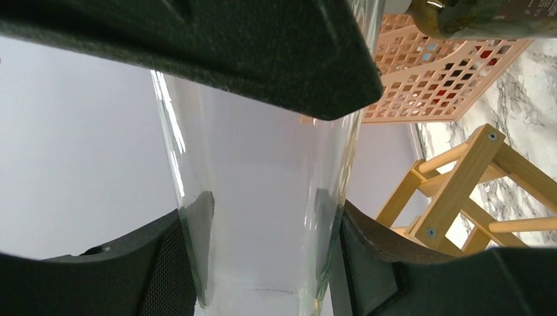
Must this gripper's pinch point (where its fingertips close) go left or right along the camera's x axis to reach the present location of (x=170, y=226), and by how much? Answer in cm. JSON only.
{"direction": "left", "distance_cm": 3.0}

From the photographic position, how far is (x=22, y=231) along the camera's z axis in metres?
0.548

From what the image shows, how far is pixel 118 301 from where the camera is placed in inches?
2.36

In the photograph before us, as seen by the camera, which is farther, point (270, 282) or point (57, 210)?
point (57, 210)

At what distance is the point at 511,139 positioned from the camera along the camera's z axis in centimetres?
40.0

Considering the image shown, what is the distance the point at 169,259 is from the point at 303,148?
0.054 metres

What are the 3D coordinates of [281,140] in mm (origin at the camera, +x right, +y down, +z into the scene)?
(0, -5, 73)

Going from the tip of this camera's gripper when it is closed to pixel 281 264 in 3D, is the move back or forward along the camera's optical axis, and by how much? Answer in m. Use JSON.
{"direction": "back", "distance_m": 0.057}

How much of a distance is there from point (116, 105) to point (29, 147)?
0.194 m

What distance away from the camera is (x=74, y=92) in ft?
2.138

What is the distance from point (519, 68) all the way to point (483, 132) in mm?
229

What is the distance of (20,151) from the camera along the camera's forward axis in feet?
1.960

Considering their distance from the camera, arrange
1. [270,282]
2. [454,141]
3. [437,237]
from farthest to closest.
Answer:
[454,141] → [437,237] → [270,282]

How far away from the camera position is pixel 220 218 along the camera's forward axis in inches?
3.31

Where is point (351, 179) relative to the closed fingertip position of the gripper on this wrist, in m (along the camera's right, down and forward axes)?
(0.166, 0.021, 0.490)

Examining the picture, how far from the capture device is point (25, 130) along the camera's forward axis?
613mm

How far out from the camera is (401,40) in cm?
44.9

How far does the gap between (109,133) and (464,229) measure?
0.744m

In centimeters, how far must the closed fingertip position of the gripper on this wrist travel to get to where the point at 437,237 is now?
14.9

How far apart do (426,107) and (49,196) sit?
2.427 feet

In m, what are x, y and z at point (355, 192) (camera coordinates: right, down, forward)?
(0.164, 0.069, 0.631)

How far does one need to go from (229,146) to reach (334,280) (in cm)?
7.9

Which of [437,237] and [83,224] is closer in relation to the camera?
[437,237]

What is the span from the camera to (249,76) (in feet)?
0.172

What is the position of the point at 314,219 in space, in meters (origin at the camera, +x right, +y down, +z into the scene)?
(0.010, 0.018, 0.088)

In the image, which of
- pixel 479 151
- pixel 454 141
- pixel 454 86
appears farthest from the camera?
pixel 454 141
